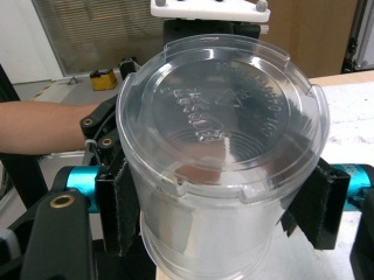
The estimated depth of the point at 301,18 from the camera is 1.69 metres.
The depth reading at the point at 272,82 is 0.09 metres.
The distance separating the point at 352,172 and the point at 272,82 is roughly 0.04 metres.
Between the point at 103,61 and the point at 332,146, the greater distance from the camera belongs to the point at 103,61.
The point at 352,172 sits 0.08 metres from the camera.
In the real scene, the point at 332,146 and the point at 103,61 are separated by 2.53 metres, point to point.
